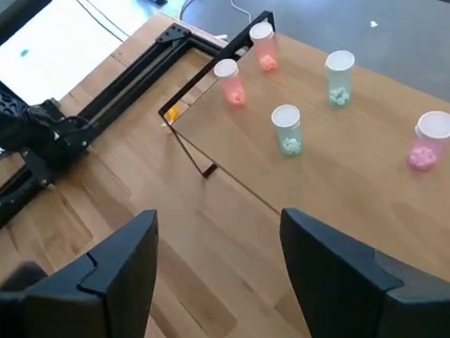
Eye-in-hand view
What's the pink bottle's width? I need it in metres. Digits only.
0.023
